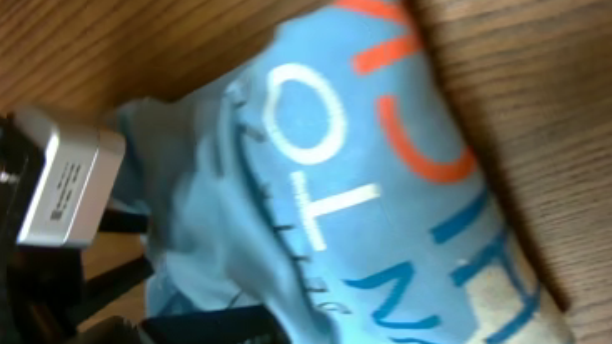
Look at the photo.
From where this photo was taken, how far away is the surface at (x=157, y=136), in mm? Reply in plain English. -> I'd estimate 294 millimetres.
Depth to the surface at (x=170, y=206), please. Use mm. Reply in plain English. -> Around 293 millimetres.
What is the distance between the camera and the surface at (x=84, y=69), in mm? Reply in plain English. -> Around 319 millimetres.
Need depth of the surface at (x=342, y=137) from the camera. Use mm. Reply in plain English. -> Estimated at 230 millimetres.
